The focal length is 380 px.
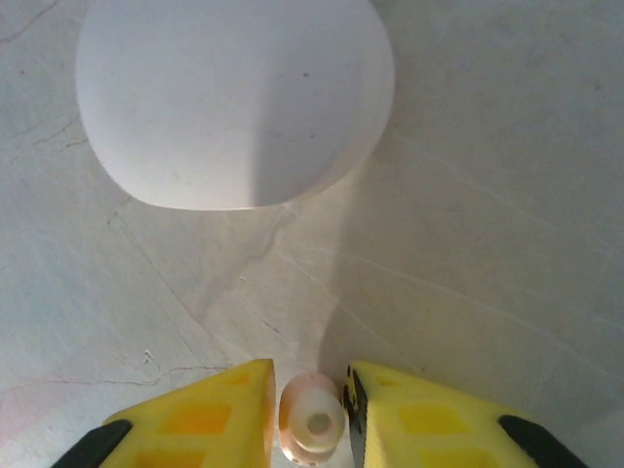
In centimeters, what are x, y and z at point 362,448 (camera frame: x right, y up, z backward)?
(1.2, -4.6, -8.1)

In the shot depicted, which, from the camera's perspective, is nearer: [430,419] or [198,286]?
[430,419]

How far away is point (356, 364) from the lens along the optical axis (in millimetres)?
86

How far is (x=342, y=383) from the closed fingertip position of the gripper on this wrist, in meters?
0.007

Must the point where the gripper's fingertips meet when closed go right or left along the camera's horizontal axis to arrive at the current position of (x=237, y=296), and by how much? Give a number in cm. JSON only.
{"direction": "left", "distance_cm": 2.0}

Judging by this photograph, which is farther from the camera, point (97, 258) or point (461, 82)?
point (97, 258)

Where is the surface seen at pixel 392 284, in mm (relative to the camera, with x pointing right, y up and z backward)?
(18, -10, -81)

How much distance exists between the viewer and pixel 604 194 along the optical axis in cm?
6.0

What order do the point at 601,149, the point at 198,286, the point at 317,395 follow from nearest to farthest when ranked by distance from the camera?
the point at 601,149 < the point at 317,395 < the point at 198,286

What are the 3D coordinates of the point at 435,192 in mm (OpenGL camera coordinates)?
(24, 8, -72)

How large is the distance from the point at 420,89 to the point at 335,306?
0.049 m

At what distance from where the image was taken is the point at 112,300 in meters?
0.129

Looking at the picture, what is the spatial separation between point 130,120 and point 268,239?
0.130 feet

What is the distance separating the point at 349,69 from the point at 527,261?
47 millimetres

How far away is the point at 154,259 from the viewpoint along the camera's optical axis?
114 mm

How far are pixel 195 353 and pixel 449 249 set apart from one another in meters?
0.082

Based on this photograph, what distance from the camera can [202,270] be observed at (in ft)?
0.347

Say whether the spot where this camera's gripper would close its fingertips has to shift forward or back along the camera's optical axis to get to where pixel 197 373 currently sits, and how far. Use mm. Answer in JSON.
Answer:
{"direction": "forward", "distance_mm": 26}

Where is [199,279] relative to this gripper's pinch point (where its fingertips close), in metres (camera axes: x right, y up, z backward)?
(-0.032, 0.023, -0.014)

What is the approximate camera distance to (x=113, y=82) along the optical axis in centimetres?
6.7

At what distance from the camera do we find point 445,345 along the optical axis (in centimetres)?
7.9

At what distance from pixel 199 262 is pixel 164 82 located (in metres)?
0.055

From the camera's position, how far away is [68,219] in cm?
12.9

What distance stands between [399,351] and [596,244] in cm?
4.3

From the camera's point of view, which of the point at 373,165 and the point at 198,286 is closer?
the point at 373,165

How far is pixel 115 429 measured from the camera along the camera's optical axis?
61mm

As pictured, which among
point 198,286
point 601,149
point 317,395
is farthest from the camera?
point 198,286
